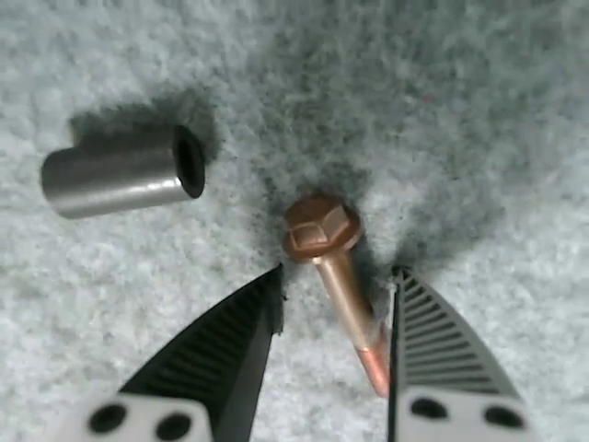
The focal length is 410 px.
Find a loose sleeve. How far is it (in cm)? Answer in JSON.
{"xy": [121, 169], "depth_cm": 11.1}
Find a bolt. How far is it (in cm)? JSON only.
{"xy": [322, 231], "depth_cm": 11.3}
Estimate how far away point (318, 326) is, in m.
0.15
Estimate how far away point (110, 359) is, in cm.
15.8
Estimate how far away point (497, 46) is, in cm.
10.4
